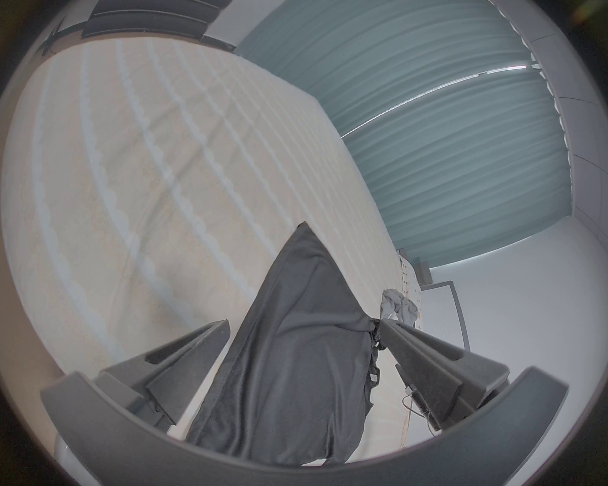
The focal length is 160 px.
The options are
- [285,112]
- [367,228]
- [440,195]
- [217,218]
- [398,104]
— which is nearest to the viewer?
[217,218]

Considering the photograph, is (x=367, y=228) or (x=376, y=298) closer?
(x=376, y=298)

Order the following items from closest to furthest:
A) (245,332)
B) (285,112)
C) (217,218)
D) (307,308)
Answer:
(245,332) < (217,218) < (307,308) < (285,112)

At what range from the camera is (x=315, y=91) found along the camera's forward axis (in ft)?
3.81

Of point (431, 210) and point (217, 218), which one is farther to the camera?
point (431, 210)

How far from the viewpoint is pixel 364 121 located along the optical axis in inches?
46.00

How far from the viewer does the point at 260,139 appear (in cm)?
31.5

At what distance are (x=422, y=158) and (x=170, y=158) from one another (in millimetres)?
1665

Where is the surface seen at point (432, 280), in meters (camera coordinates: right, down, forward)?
(1.385, 0.402, 1.457)

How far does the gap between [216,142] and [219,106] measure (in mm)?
110

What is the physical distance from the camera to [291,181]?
1.184 feet

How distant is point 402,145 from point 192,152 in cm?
156.2

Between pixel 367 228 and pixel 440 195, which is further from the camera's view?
pixel 440 195

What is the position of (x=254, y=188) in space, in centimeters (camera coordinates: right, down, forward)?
(-8.2, -9.3, 26.7)

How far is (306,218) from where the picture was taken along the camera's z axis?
362 millimetres

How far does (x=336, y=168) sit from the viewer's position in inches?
26.38

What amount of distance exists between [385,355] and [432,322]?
3.223 feet

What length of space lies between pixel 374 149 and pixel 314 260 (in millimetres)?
1415

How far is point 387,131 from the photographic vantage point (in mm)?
1138

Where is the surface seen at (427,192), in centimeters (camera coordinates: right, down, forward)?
(114.4, -46.6, 125.4)

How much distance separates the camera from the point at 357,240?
586 millimetres

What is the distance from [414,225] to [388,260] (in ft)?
2.77

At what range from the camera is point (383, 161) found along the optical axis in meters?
1.29
